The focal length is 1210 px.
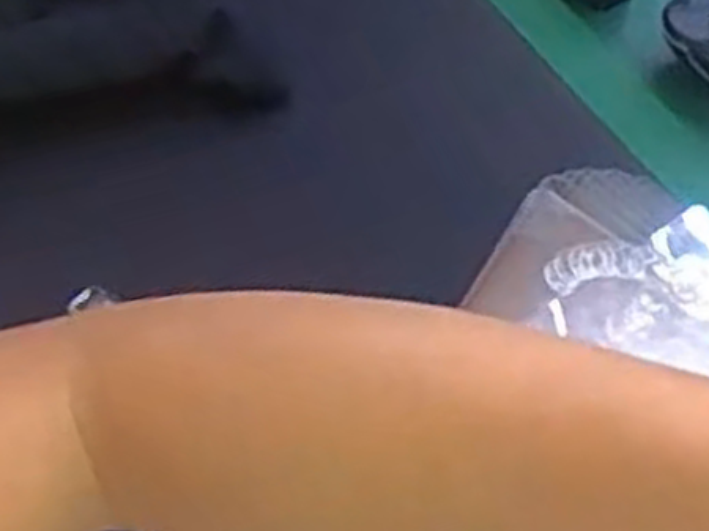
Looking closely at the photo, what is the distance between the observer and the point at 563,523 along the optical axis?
11.72 inches

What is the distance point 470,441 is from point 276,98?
331 millimetres

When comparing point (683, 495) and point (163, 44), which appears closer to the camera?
point (683, 495)

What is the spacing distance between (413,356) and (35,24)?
36.8 cm

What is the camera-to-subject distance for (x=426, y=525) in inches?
12.53

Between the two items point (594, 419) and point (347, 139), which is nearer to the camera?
point (594, 419)

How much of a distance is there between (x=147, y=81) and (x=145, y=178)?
0.180 feet

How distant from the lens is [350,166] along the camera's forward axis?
0.62 m

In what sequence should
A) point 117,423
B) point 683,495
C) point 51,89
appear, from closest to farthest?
point 683,495 → point 117,423 → point 51,89

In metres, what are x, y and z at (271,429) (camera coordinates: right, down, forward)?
(-0.021, 0.043, 0.323)

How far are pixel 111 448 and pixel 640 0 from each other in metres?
0.41

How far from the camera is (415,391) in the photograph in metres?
0.31

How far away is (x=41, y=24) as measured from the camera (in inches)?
23.85

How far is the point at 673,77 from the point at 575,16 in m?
0.06

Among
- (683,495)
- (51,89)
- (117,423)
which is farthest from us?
(51,89)

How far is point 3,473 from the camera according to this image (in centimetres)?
33.2

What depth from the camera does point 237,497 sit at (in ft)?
1.08

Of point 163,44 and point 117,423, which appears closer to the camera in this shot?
point 117,423

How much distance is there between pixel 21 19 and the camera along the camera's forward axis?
611 mm

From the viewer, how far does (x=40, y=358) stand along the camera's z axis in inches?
14.06

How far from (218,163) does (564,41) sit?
19.9 cm

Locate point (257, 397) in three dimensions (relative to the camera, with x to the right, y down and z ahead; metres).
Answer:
(-0.025, 0.035, 0.326)

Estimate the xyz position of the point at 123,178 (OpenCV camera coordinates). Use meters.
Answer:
(-0.116, -0.044, 0.618)
